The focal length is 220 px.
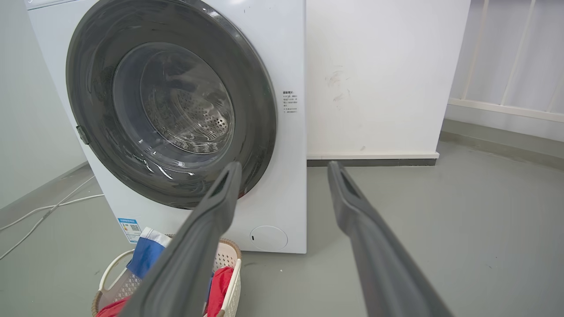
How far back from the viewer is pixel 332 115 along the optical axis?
107.0 cm

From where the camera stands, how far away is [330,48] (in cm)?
93.9

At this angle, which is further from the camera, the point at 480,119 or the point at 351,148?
the point at 480,119

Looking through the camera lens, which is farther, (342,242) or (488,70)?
(488,70)

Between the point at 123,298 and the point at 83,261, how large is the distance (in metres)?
0.40

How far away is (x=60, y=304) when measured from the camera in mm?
591

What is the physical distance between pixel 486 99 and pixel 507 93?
4.34 inches

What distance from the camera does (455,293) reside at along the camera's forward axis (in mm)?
551

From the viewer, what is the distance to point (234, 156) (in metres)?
0.51

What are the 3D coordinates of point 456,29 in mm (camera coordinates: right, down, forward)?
(716, -514, 843)

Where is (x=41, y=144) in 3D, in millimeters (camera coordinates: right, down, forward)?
(-1202, -59, 1046)

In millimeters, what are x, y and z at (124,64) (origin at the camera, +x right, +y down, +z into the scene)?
(-349, -208, 481)

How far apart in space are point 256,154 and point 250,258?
0.41 metres

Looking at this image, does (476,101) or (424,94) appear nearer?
(424,94)

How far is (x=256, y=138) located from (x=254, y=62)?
14.8 cm

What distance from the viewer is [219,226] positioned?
0.09 meters

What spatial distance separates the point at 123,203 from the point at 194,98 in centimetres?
42.1

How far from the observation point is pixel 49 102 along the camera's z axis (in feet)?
3.54

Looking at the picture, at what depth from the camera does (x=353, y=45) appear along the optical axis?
0.92m

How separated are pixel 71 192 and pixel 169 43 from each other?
1.21 metres

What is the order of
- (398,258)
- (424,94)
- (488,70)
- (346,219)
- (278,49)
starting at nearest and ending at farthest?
1. (398,258)
2. (346,219)
3. (278,49)
4. (424,94)
5. (488,70)

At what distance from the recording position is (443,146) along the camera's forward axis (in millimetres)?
1297

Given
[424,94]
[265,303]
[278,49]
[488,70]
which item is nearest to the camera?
[278,49]
